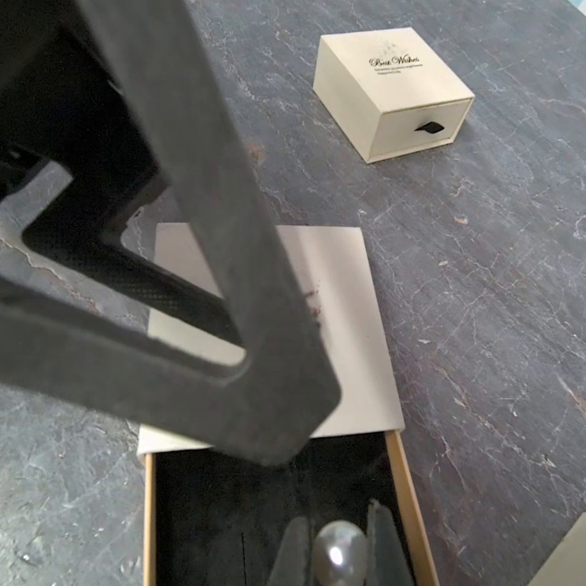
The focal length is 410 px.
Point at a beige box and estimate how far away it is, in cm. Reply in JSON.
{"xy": [384, 84], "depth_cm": 25.9}
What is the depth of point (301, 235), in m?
0.186
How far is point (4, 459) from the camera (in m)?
0.153
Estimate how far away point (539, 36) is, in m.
0.424
